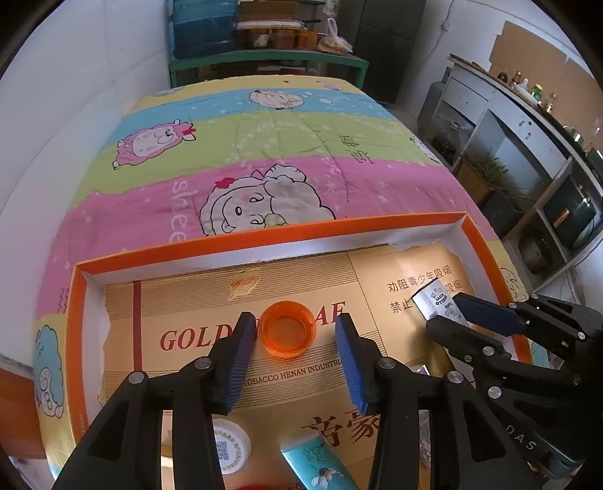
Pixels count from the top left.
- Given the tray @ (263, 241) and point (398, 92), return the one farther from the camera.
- point (398, 92)
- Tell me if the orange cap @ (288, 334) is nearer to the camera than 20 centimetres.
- yes
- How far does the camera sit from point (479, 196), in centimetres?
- 91.9 centimetres
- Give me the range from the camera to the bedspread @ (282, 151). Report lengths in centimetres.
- 22.3 centimetres
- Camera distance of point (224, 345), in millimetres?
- 91 millimetres
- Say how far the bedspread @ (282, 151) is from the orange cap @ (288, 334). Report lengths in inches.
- 7.2 inches
